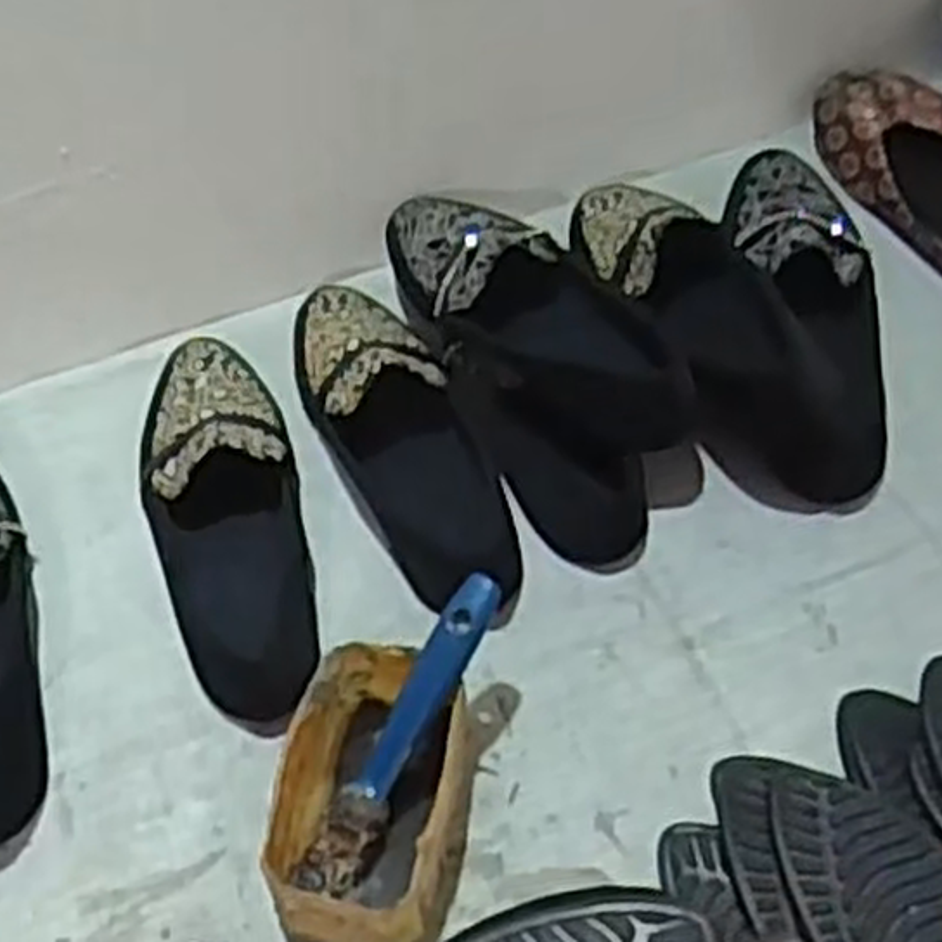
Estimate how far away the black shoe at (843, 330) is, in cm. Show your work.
Edge pixels: (777, 148), (850, 504)
Actual size across the view: about 21.2 cm
Size in pixels = sqrt((850 - 777)^2 + (504 - 148)^2) = 363 px
Focal length: about 1340 px
Depth = focal length * actual size / size in pixels = 1340 * 21.2 / 363 = 78.3 cm
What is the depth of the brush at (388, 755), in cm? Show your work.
Edge pixels: (484, 574), (320, 894)
Actual size across the view: about 16.2 cm
Size in pixels = sqrt((484 - 320)^2 + (894 - 574)^2) = 360 px
Depth = focal length * actual size / size in pixels = 1340 * 16.2 / 360 = 60.3 cm
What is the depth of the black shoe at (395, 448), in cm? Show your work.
Edge pixels: (341, 285), (505, 610)
Actual size across the view: about 20.3 cm
Size in pixels = sqrt((505 - 341)^2 + (610 - 285)^2) = 364 px
Depth = focal length * actual size / size in pixels = 1340 * 20.3 / 364 = 74.7 cm
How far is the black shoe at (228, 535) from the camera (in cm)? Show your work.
Edge pixels: (190, 338), (268, 734)
Actual size across the view: about 21.6 cm
Size in pixels = sqrt((268 - 190)^2 + (734 - 338)^2) = 404 px
Depth = focal length * actual size / size in pixels = 1340 * 21.6 / 404 = 71.6 cm
